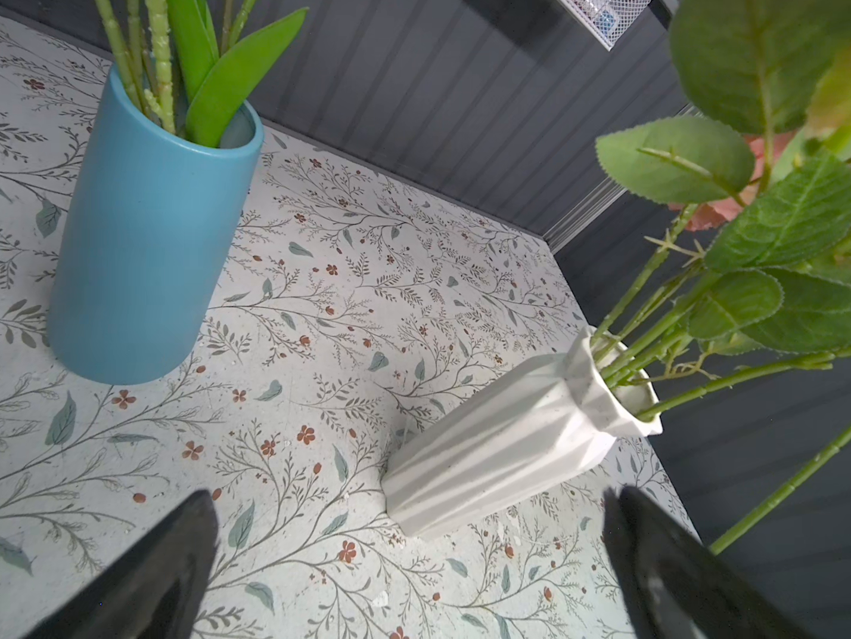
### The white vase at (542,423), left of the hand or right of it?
From what I can see, right.

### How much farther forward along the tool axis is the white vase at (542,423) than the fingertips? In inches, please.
Around 5.3 inches forward.

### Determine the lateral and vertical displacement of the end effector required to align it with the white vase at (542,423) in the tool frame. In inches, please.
It's 3.4 inches right and 4.2 inches down in the gripper's frame.

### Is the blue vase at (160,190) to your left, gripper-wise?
yes

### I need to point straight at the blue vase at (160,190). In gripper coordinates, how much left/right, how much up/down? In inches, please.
In the gripper's own frame, pointing the fingers straight at the blue vase at (160,190) calls for a shift of 4.8 inches left and 1.5 inches up.

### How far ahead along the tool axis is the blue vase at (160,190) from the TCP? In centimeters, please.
About 13.4 centimeters along the axis.

